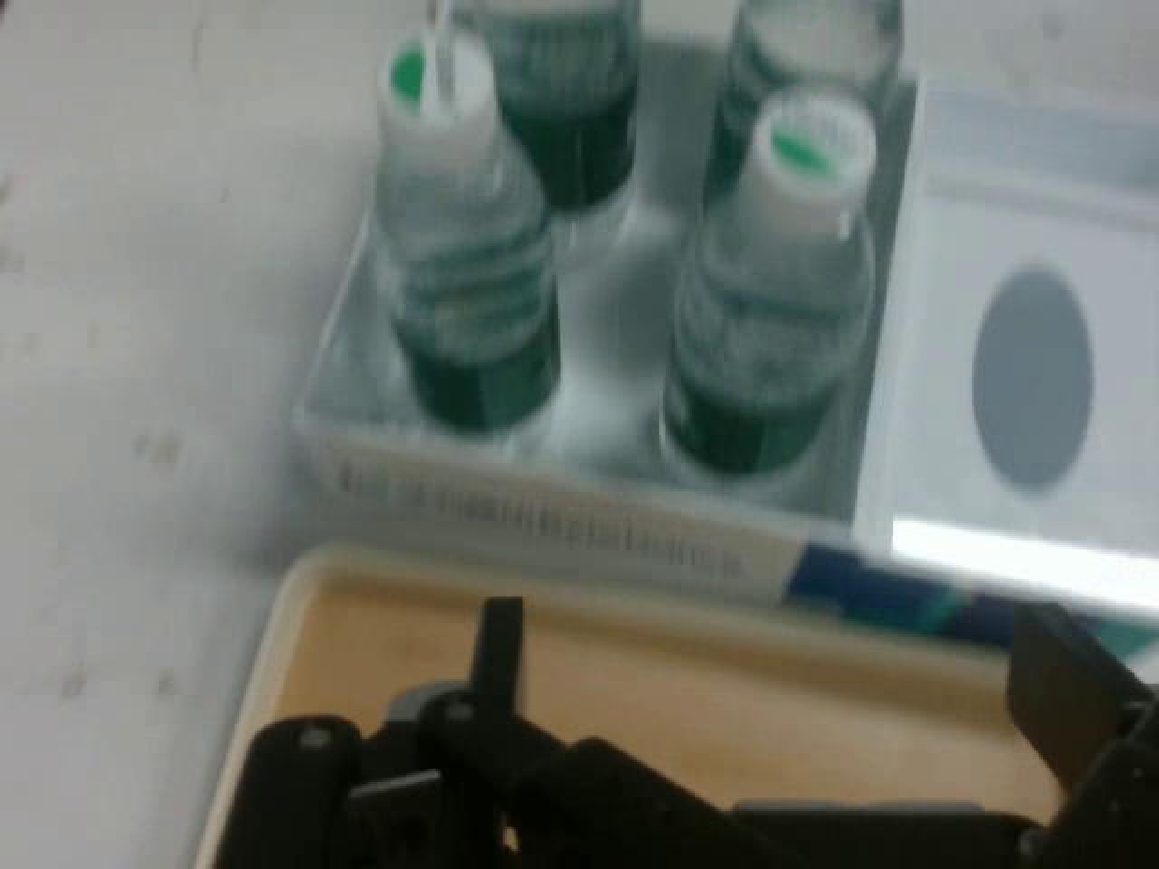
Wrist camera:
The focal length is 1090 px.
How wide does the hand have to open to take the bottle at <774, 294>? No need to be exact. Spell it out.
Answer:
fifty-six millimetres
